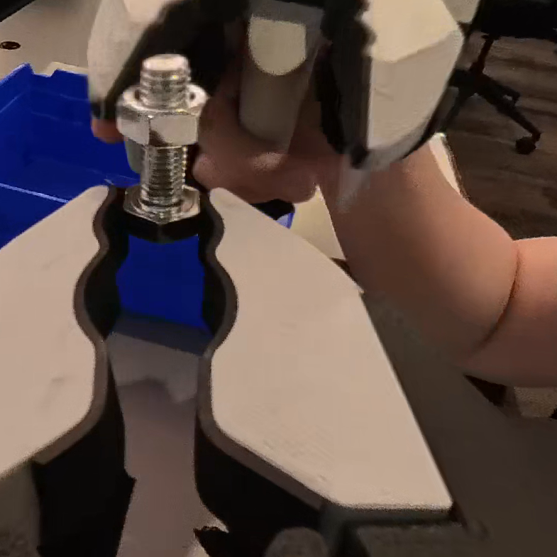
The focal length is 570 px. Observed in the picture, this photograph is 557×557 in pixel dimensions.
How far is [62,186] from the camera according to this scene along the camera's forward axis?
55.0 centimetres

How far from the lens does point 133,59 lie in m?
0.11

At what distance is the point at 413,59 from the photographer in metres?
0.12

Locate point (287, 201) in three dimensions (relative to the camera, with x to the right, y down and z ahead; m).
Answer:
(0.000, -0.035, 0.256)

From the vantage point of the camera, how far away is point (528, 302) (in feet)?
1.40

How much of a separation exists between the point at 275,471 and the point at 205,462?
0.01 metres

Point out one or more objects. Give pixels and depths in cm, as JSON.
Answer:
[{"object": "nut", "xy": [159, 118], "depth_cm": 10.1}, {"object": "blue bin", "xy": [1, 164], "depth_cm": 51.0}]

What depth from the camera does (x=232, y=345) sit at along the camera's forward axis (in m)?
0.09

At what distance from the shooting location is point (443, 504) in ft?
0.23

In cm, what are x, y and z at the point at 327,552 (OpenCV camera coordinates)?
(0.4, 2.8, 6.5)

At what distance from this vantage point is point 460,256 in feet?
1.34

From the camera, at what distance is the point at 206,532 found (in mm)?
345
